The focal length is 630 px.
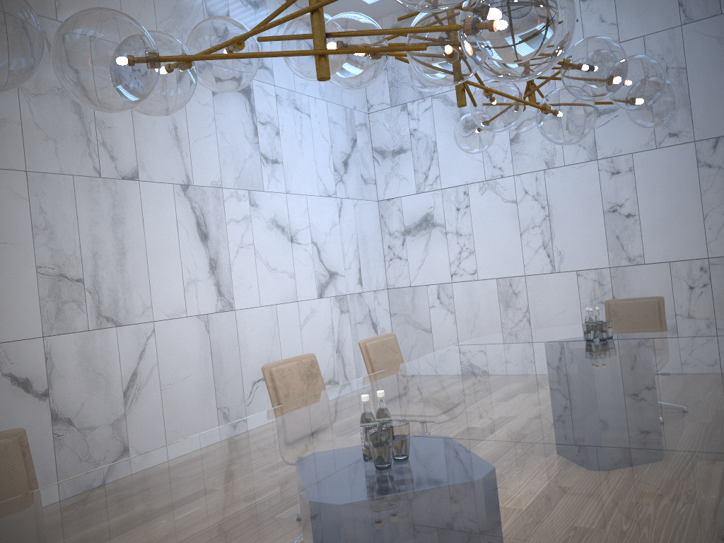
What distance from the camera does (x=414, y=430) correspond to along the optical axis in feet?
7.74

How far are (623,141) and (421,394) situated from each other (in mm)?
5248

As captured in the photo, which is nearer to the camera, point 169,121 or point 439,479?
point 439,479

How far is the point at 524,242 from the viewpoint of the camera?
25.4 ft

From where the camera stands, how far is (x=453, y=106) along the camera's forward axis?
817 centimetres

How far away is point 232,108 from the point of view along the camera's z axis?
6606mm

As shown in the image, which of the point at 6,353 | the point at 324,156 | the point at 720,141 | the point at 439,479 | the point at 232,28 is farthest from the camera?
the point at 324,156

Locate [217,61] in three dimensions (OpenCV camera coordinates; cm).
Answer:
(-53, -77, 230)

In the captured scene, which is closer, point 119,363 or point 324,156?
point 119,363

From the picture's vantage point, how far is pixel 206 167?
6.23 metres

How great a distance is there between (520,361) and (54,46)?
2.93 meters

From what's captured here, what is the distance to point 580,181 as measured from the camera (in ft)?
24.1

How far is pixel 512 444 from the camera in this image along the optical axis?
80.2 inches

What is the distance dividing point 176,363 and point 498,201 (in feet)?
14.5

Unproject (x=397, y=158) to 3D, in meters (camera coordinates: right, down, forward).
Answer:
(0.49, -1.57, 8.67)

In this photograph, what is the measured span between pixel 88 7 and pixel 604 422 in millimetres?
5204

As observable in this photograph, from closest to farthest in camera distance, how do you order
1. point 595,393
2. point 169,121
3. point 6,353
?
point 595,393 < point 6,353 < point 169,121

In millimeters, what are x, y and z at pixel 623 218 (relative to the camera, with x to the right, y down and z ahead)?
(2965, -604, 7097)

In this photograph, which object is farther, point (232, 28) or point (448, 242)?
point (448, 242)

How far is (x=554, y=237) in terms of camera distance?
754 cm

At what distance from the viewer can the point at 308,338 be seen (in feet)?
23.9

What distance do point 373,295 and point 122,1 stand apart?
4631mm

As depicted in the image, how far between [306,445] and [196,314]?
3885 mm
